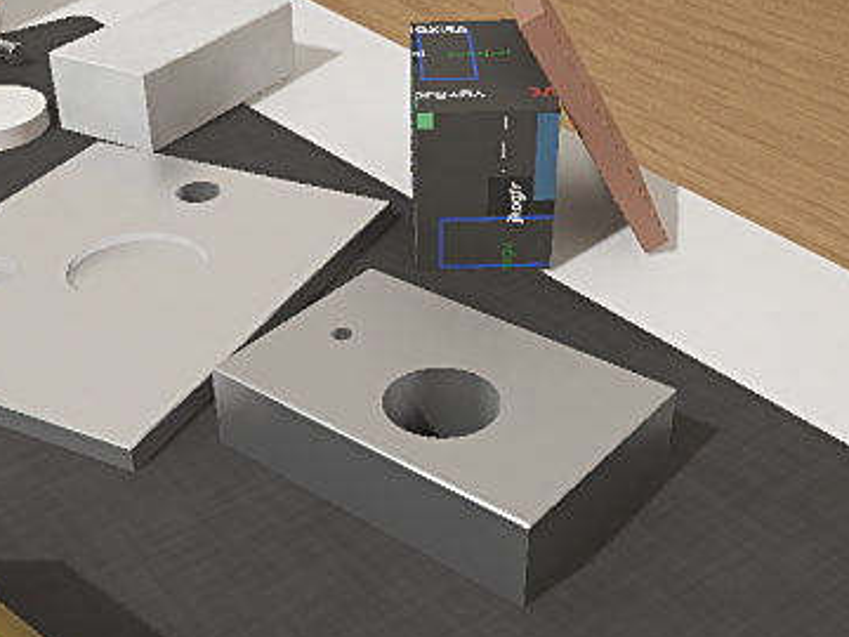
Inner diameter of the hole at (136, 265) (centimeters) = 4.7
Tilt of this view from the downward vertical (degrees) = 57
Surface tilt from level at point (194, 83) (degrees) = 90
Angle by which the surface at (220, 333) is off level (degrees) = 0
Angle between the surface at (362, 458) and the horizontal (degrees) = 89
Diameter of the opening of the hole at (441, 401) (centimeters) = 3.0
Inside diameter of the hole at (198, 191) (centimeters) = 1.7
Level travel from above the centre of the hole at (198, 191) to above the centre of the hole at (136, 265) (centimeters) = 5.5
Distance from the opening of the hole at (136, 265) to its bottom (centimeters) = 0.3
